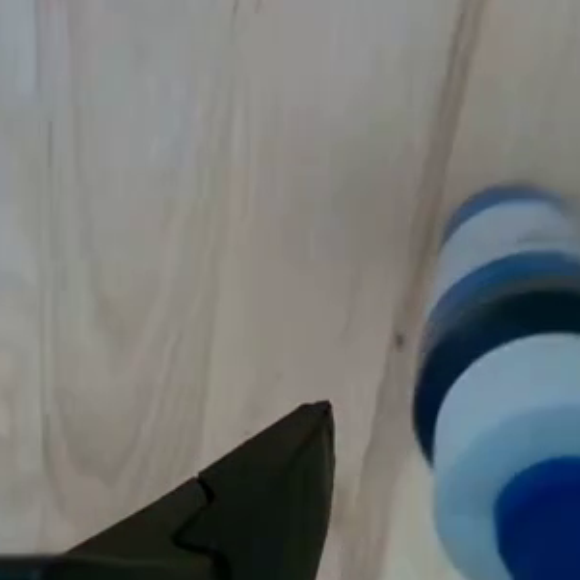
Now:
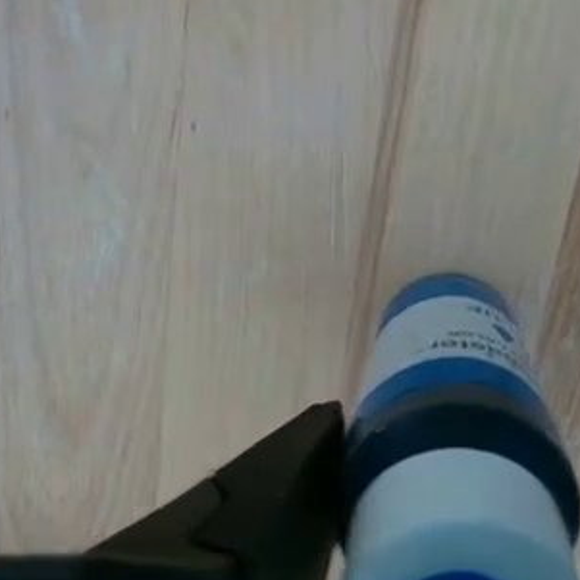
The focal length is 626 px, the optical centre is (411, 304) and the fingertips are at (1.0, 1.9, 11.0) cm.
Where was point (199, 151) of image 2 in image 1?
[261, 34]
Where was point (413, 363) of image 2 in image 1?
[480, 265]
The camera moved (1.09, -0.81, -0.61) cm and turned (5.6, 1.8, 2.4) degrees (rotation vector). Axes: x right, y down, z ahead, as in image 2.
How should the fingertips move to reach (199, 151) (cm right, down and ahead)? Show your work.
Match in image 1: (261, 34)
Lens distortion: small
Corrected for the turn = (261, 34) rotated by (-5.6, -1.8, -2.4) degrees = (236, 109)
Shift in y = 109 - 151 = -42 px
Pixels from centre = 109 - 304 = -195 px
Depth = (focal length * move down - pixels from centre * move ahead) / shift = (626 * (-0.81) - (-195) * (-0.61)) / (-42) = (-507.06 - 118.95) / (-42) = -626.01 / (-42) = 14.9 cm
Right of the camera = (x - centre x) * depth / focal length = (199 - 411) * 14.9 / 626 = -5.0 cm
Down from the camera = (y - centre y) * depth / focal length = (151 - 304) * 14.9 / 626 = -3.6 cm
From the fingertips = (right, down, depth) - fingertips = (-5.0, -3.6, 14.9) - (1.0, 1.9, 11.0) = (-6.0, -5.5, 3.9) cm
Would closing now pinch that exact spot? no
